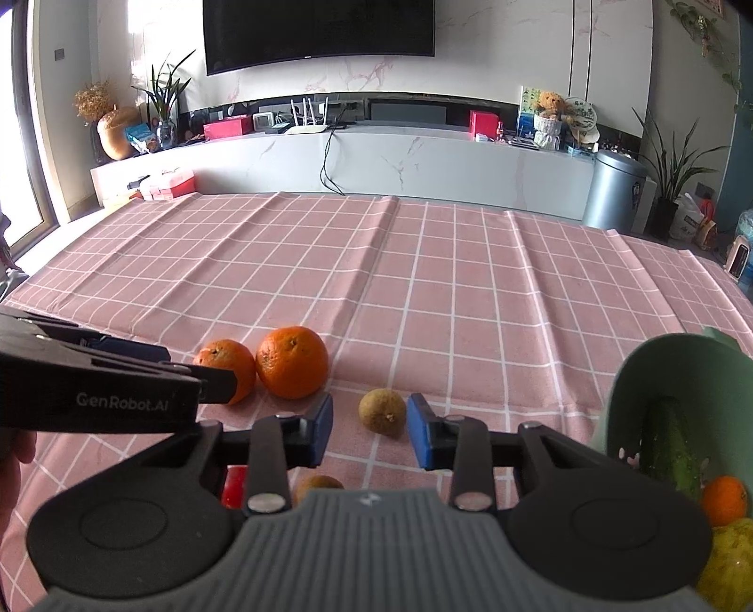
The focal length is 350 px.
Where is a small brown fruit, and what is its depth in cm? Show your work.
Position in the image: (382, 406)
Opposite edges: (378, 433), (387, 389)
Span in the image = sqrt((387 - 378)**2 + (433 - 389)**2) = 45 px
Real span ~ 2.5 cm
Depth = focal length * real span / span in the image = 350 * 2.5 / 45 = 19.4 cm
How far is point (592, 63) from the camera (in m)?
1.156
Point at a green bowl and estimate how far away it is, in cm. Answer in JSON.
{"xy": [654, 377], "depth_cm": 14.7}
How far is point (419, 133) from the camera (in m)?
1.452
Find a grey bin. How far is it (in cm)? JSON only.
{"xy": [618, 181], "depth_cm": 111.2}
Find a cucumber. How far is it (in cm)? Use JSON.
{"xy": [662, 419], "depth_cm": 13.9}
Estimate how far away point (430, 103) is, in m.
1.554
